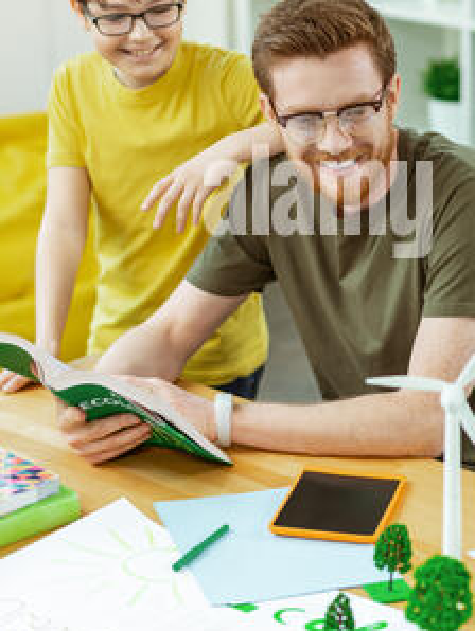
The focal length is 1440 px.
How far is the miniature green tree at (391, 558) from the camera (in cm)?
139.7
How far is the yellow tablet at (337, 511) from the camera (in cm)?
159.1
